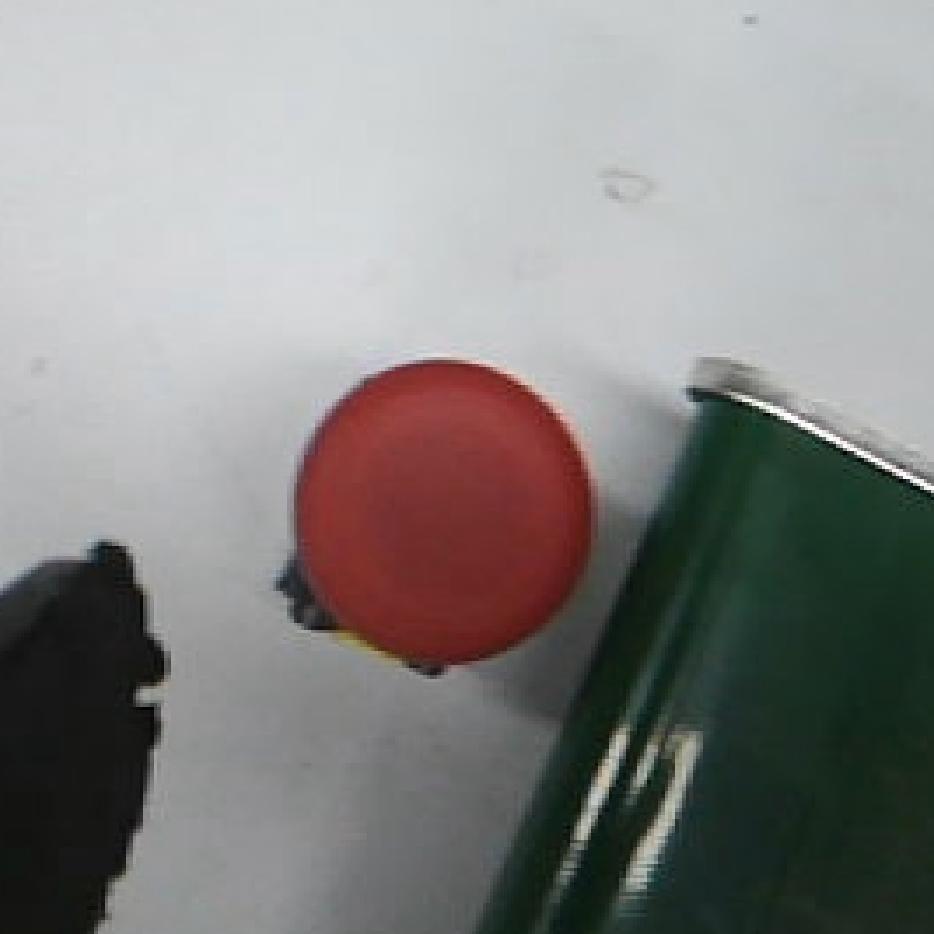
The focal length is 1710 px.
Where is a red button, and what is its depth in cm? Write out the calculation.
Location: (446, 508)
Opposite edges: (442, 362), (442, 662)
Size in the image = 662 - 362 = 300 px
Actual size ≈ 3.8 cm
Depth = focal length * actual size / size in the image = 1710 * 3.8 / 300 = 21.7 cm
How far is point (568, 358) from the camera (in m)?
0.30
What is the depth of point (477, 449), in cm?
21.9
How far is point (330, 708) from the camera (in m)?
0.28
